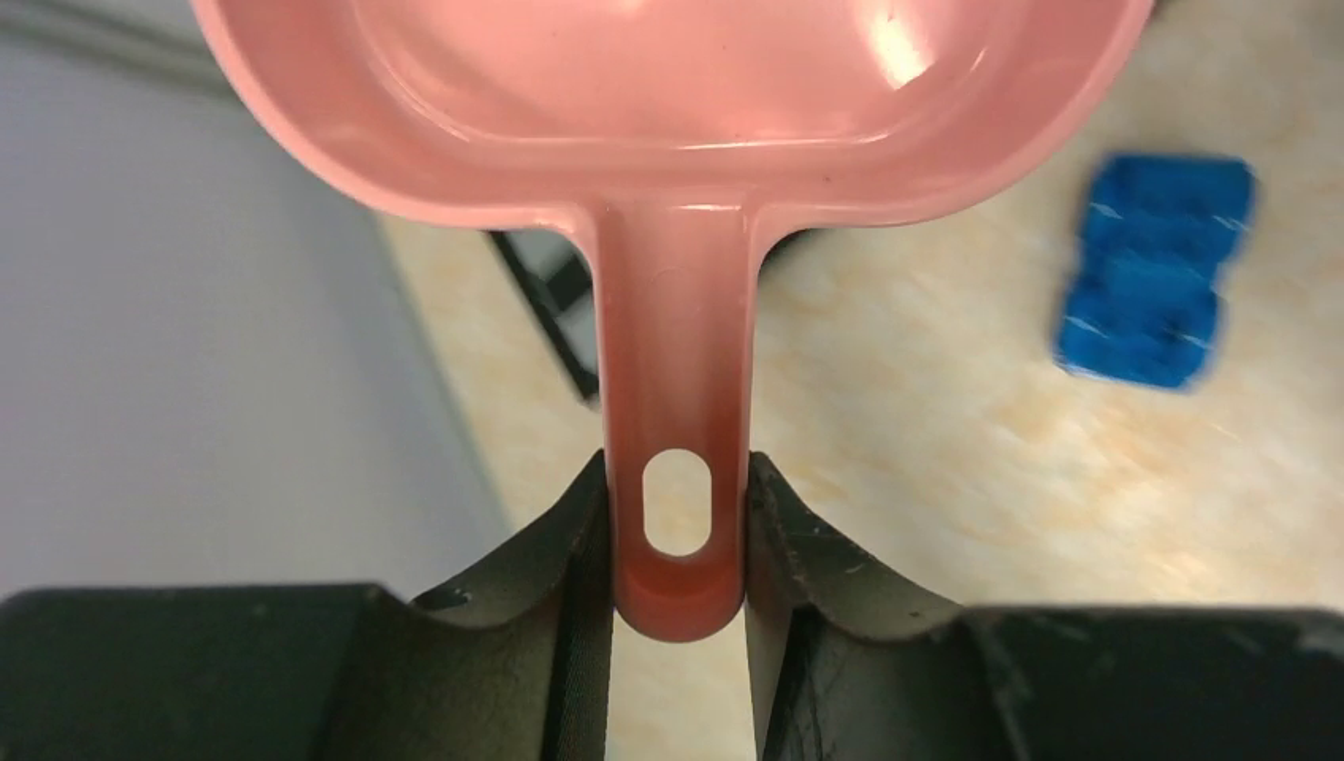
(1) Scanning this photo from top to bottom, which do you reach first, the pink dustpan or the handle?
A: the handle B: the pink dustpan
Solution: B
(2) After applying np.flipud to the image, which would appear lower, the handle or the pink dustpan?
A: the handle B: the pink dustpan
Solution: B
